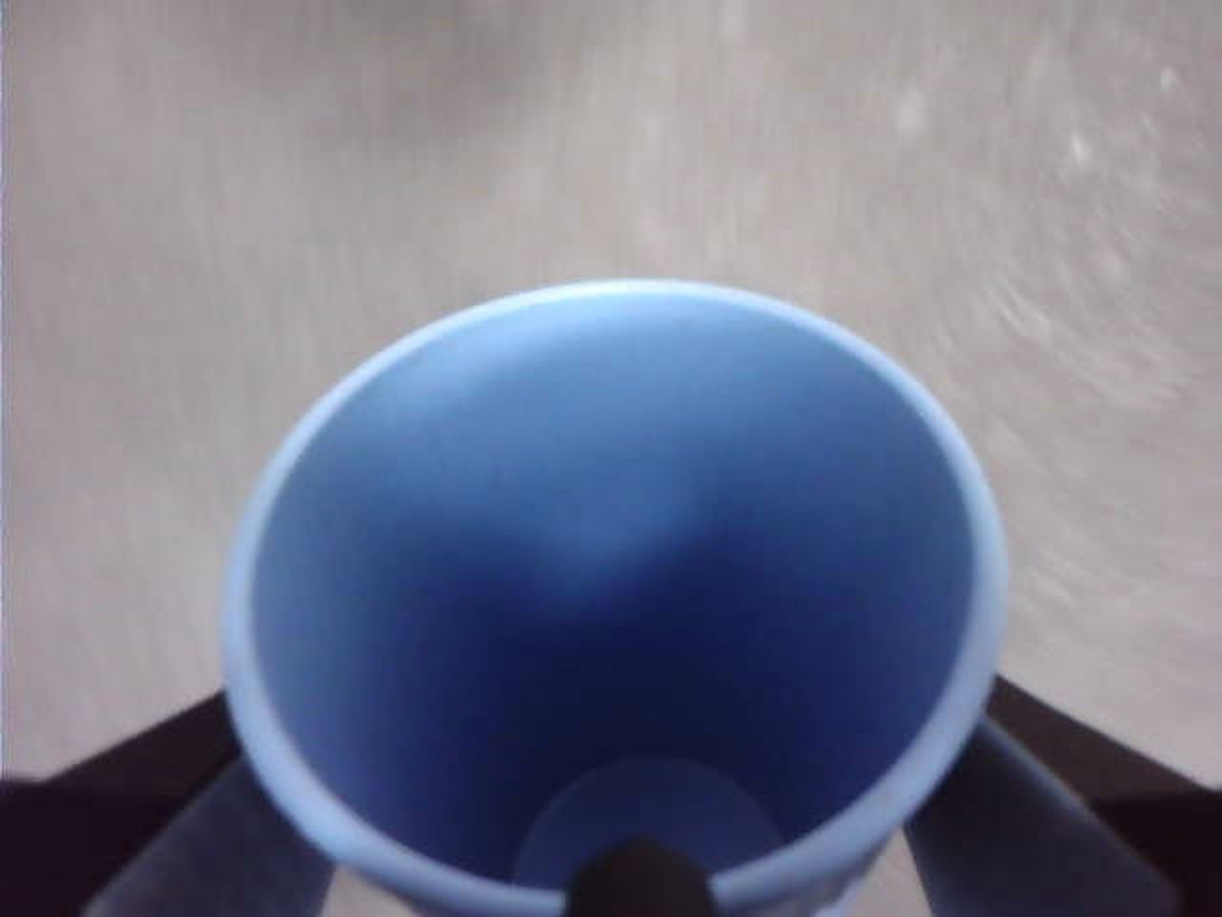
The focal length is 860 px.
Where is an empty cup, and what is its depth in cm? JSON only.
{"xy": [611, 595], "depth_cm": 13.1}
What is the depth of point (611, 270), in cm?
24.4
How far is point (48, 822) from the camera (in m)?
0.07
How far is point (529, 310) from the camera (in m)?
0.10
